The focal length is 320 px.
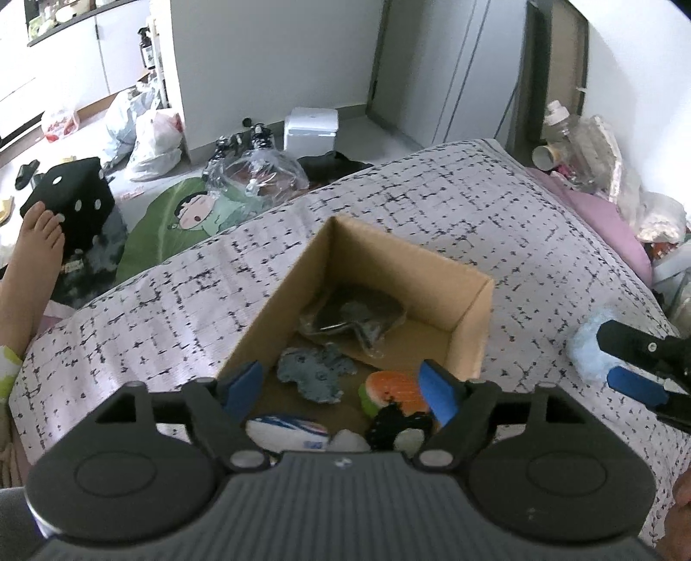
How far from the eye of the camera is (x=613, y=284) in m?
0.375

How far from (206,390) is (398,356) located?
0.225 meters

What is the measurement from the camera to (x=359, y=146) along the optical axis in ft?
4.235

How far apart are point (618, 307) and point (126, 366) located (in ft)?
2.085

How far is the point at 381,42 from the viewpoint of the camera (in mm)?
1143

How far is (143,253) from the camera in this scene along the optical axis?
85.8 cm

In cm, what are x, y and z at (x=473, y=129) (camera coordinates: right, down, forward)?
(50.1, -60.9, 104.8)

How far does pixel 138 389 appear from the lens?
0.079 m

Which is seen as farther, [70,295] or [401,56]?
[401,56]

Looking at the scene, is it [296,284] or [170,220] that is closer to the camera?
[296,284]

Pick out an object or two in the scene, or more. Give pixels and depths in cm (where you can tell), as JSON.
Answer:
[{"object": "pink pillow", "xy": [600, 225], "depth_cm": 46.9}, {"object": "black dotted cube", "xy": [74, 203], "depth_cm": 69.8}, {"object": "grey-blue plush", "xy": [315, 371], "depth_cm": 25.8}, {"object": "black-flecked bedspread", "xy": [182, 311], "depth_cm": 29.7}, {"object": "white case", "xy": [311, 130], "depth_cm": 109.3}, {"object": "open cardboard box", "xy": [469, 328]}]

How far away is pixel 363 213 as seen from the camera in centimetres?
39.4

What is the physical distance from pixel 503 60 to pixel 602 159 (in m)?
0.566

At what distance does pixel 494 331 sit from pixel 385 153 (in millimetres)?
1142

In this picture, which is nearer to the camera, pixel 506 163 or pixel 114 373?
pixel 114 373

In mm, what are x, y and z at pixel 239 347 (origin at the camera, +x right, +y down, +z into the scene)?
(-64, 37, 191)

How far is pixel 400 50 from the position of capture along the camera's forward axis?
109.6 cm

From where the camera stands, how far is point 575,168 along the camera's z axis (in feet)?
1.891
